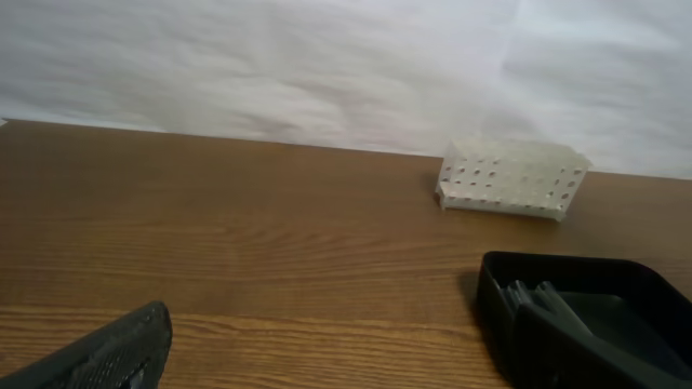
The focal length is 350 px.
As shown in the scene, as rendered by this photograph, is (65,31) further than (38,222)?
Yes

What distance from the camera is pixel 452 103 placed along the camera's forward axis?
599 millimetres

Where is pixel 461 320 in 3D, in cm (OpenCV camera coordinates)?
(11.2, 11.5, 32.1)

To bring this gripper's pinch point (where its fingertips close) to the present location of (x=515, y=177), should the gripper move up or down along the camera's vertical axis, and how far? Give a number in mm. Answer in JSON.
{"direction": "up", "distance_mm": 60}

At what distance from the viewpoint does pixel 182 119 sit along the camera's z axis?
602mm

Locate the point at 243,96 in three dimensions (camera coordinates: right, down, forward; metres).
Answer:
(-0.161, -0.166, 0.584)

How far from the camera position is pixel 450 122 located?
0.618m

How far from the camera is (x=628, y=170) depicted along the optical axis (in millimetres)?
676

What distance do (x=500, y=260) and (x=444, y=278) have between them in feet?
0.191

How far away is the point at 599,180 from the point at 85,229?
0.795 m

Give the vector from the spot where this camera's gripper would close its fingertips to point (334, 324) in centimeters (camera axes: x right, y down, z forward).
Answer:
(-0.5, 7.6, 20.5)

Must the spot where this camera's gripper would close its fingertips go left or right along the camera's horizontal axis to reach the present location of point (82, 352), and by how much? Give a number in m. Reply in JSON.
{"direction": "left", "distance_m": 0.049}

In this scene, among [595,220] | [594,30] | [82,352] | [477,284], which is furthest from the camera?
[594,30]

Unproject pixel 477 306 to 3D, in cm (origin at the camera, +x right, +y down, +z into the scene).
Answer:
(13.4, 10.8, 33.9)

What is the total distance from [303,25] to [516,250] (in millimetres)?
437

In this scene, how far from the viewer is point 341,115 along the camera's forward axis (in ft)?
1.989

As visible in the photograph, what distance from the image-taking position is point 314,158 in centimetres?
58.5

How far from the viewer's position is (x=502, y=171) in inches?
18.19

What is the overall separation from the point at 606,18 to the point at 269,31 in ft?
1.698

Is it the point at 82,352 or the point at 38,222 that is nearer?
the point at 82,352

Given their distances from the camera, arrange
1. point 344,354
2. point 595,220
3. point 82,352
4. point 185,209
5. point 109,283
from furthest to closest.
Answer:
point 595,220 > point 185,209 > point 109,283 > point 344,354 > point 82,352

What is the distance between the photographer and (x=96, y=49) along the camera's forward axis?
1.765 ft

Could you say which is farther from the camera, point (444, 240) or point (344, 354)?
point (444, 240)

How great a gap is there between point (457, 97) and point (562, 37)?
17.9 centimetres

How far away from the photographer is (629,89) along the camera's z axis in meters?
0.592

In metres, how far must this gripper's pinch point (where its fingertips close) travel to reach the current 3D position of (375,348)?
0.211

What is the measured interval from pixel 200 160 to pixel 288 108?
0.169 metres
